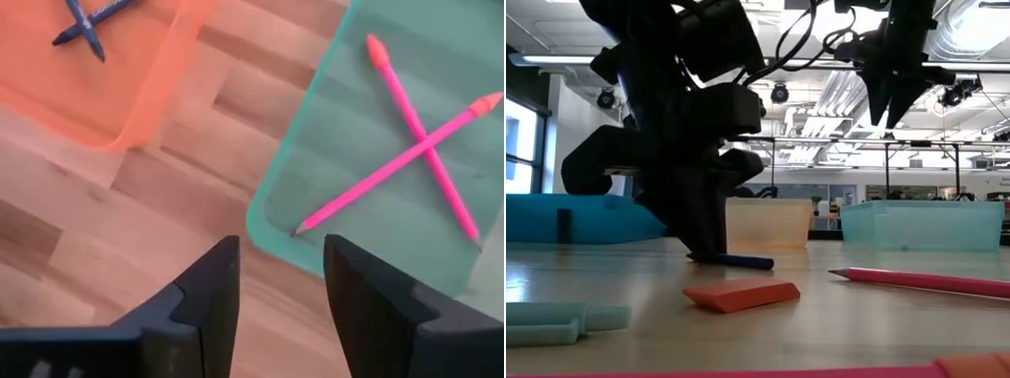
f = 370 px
Question: Is the separation between the light green-teal plastic bin near <335, 130> and the camera under 200 mm? (Y/N)
Answer: N.

Question: In the actual world, the spot at pixel <256, 293> is how far from the light green-teal plastic bin near <335, 130>? Use millimetres. Just the number.
Answer: 141

Question: Give the depth of the spot at pixel <70, 200> relative to the camera. Use millimetres. Just the number.
Answer: 287

